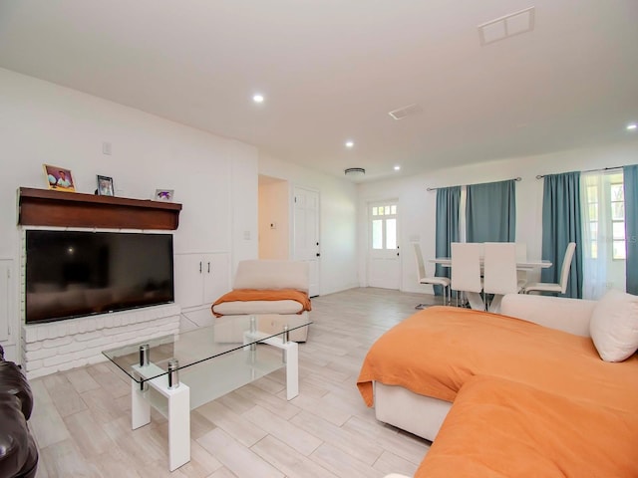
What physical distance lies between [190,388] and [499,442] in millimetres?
1643

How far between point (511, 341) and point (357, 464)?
1.06 meters

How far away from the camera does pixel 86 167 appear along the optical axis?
2895 mm

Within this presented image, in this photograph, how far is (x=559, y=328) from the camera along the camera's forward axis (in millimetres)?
1901

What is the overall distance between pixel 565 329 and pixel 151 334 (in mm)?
3718

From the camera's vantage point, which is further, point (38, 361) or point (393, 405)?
point (38, 361)

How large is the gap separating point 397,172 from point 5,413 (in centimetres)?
619

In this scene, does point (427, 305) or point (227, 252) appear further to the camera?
point (427, 305)

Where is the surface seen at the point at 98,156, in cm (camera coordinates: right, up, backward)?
(-234, 87, -297)

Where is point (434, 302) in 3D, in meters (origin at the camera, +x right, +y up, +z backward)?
(2.16, -1.19, -5.24)

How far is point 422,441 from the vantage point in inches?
61.5

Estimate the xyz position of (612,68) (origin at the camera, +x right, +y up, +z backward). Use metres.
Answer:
(2.57, 1.50, -2.45)

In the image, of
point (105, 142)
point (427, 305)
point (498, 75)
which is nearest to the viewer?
point (498, 75)

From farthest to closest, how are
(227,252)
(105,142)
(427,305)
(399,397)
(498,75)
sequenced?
(427,305)
(227,252)
(105,142)
(498,75)
(399,397)

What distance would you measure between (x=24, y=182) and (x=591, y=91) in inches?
218

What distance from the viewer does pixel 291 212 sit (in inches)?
210

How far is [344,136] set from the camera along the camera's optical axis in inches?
158

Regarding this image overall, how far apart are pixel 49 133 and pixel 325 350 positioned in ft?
11.2

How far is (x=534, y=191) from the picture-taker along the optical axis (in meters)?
5.03

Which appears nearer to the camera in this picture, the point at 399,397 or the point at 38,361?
the point at 399,397

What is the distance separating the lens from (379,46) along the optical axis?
2178 millimetres

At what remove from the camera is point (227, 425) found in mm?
1722

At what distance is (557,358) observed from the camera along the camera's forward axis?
136cm
